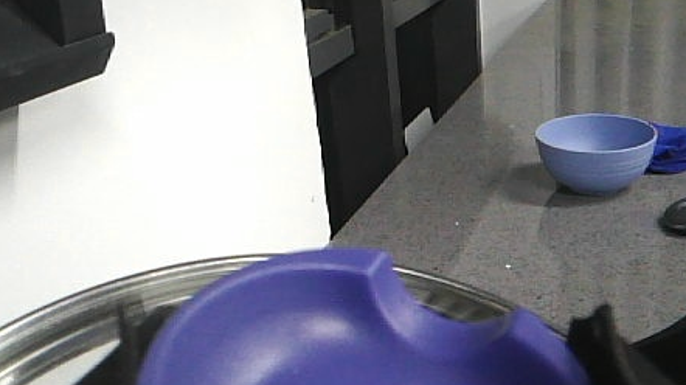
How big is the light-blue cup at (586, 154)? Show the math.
Real size ≈ 13.0 cm
Opposite edges: (540, 154), (652, 154)
Apparent size = 652 − 540 = 112 px
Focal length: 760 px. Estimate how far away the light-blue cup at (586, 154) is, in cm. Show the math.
Depth = focal length × real size / apparent size = 760 × 13.0 / 112 = 88.2 cm
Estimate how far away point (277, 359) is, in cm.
9.3
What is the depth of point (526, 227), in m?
0.886
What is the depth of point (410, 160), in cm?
113.1
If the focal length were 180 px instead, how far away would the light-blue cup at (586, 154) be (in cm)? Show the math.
Depth = focal length × real size / apparent size = 180 × 13.0 / 112 = 20.9 cm
